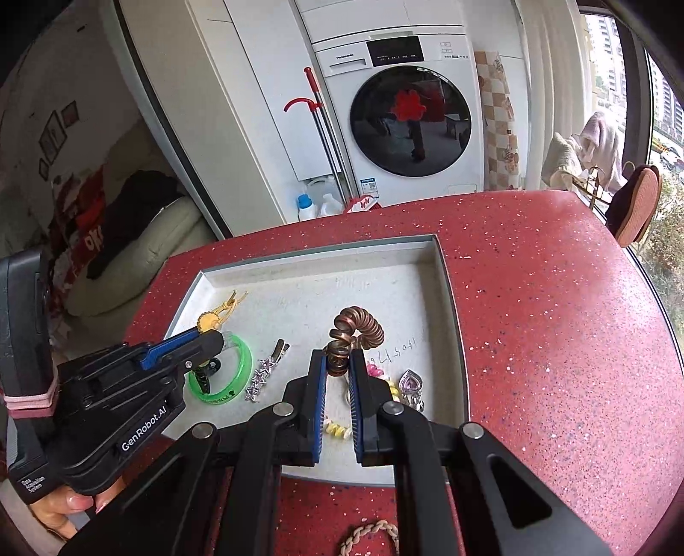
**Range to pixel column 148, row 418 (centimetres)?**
About 8.9 cm from the camera.

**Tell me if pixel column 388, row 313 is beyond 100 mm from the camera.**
Yes

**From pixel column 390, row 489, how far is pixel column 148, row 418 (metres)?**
About 0.153 m.

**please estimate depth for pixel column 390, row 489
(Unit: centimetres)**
Roughly 13.9 cm from the viewpoint.

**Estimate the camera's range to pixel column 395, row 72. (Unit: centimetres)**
It's roughly 70.0 cm from the lens.

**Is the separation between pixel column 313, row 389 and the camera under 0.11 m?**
Yes

